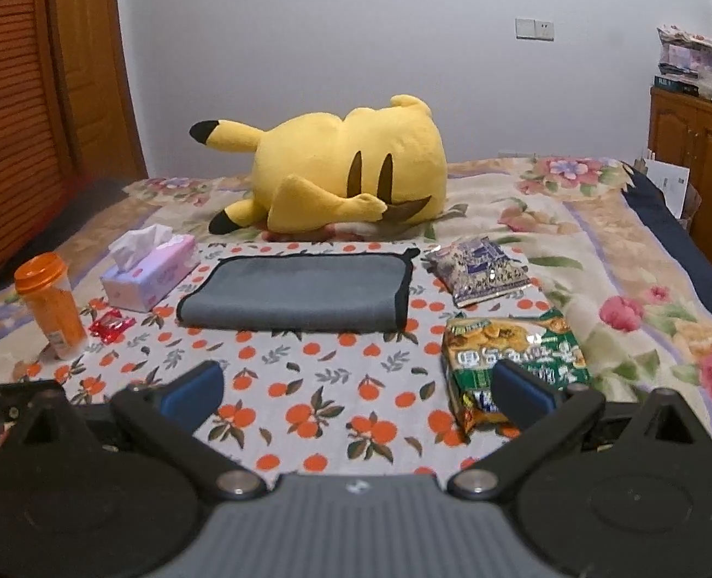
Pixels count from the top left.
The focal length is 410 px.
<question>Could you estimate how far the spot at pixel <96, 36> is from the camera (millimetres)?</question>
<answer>1380 mm</answer>
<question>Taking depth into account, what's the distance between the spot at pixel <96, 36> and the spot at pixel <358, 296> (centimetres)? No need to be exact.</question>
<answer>197 cm</answer>
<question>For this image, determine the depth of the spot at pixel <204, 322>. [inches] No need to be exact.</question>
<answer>20 in</answer>
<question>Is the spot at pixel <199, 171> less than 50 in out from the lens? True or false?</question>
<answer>false</answer>
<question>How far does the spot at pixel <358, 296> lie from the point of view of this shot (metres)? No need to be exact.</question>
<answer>0.51 m</answer>
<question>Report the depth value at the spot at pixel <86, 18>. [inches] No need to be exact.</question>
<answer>50 in</answer>
